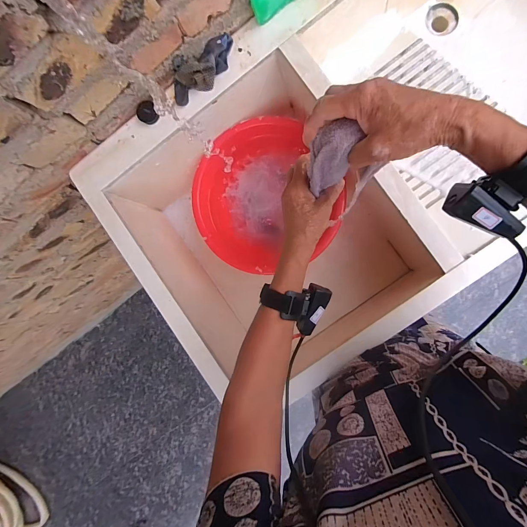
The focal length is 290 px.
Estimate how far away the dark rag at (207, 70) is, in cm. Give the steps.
Endpoints: (228, 33), (178, 106)
Actual size ≈ 15.0 cm
Size in the image = √((228 − 178)² + (106 − 33)²) = 88 px
Depth = focal length × actual size / size in the image = 290 × 15.0 / 88 = 49.4 cm
